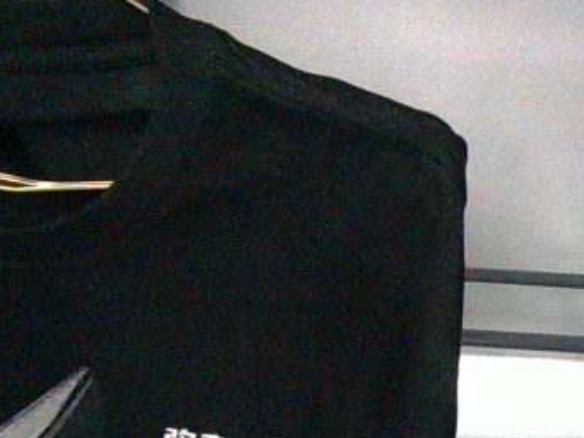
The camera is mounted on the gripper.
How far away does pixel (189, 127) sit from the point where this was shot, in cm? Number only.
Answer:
25.2
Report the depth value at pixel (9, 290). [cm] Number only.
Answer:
28.3
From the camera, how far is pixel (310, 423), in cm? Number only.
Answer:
31.6
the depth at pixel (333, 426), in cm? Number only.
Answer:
31.5
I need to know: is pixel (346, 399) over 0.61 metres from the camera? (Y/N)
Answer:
N.
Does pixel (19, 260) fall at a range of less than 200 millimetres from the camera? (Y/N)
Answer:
N.
